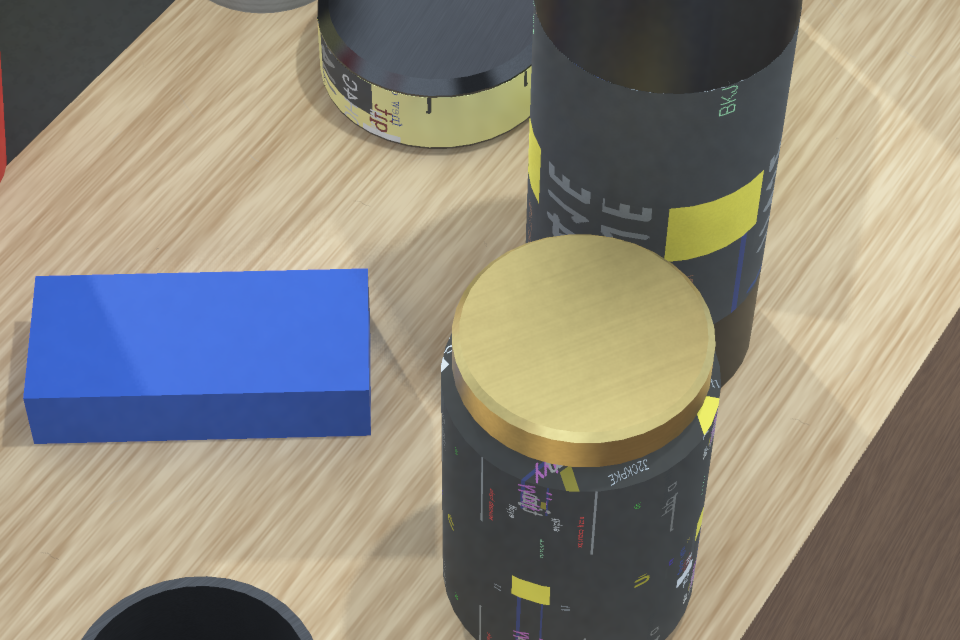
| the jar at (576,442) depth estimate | 0.628m |
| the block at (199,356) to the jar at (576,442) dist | 0.180m |
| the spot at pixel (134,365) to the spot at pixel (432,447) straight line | 0.098m |
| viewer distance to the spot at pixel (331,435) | 0.777m |
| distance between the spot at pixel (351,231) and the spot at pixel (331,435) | 0.086m |
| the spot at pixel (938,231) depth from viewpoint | 0.832m |
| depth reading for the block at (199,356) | 0.766m |
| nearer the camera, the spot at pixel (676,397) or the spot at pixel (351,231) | the spot at pixel (676,397) |
